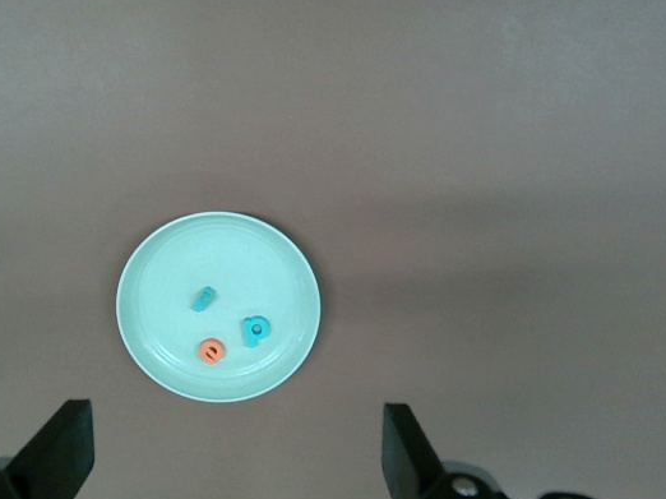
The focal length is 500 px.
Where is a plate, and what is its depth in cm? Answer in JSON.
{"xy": [234, 254], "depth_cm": 49.2}
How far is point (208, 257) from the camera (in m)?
0.492
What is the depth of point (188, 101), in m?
0.462
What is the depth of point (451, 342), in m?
0.520
